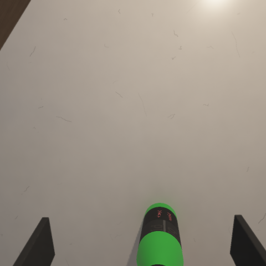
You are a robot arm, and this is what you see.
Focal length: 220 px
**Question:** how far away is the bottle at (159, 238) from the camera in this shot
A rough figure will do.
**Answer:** 8 inches.

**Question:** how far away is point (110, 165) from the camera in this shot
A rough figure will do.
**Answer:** 12 inches.

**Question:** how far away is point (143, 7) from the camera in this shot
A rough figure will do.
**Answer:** 12 inches.

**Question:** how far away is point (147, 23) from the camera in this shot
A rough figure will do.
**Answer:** 12 inches.

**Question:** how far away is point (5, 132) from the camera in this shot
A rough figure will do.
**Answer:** 13 inches.

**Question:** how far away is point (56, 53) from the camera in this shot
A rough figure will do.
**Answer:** 12 inches.

